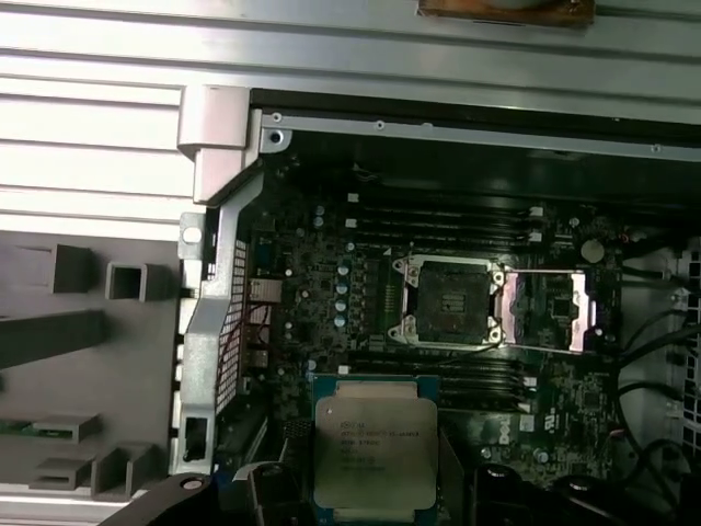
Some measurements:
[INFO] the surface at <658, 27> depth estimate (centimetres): 39
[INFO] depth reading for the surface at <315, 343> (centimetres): 35
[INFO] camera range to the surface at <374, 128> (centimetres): 21
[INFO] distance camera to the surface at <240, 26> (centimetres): 38
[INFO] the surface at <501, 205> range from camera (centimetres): 36
